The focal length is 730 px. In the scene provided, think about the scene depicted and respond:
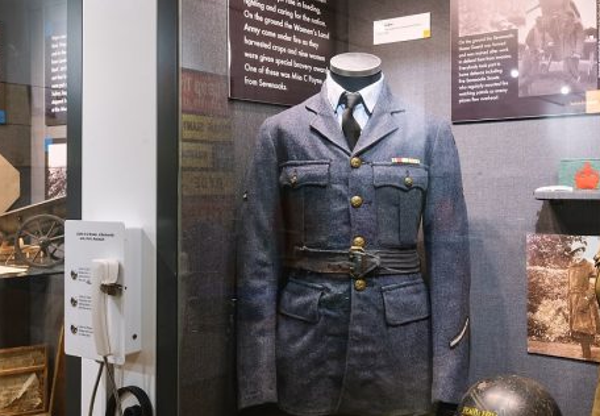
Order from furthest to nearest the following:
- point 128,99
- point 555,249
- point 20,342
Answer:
point 20,342
point 128,99
point 555,249

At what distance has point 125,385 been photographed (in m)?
1.89

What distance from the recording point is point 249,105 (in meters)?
1.80

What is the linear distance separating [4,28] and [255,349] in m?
1.39

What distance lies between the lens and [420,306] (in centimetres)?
167

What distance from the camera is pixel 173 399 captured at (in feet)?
5.94

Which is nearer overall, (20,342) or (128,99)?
(128,99)

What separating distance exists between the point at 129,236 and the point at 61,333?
0.70 metres

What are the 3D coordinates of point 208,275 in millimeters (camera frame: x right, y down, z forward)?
(-224, 167, 1833)

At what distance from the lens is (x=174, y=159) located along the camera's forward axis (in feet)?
5.88

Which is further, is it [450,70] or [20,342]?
[20,342]

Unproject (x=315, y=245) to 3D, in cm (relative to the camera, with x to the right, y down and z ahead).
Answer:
(4, 9, 172)

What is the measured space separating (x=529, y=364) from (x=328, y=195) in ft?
1.95

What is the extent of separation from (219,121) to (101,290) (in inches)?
19.7

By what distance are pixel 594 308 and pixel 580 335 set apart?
6cm

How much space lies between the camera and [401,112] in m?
1.68

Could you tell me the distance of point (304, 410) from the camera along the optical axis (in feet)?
5.67

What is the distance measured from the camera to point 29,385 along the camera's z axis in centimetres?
250

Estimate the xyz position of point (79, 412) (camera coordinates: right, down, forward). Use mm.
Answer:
(-584, 543, 2012)

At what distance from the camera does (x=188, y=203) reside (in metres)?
1.81

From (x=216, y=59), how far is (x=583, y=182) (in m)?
0.91

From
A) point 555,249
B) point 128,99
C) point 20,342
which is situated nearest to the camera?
point 555,249
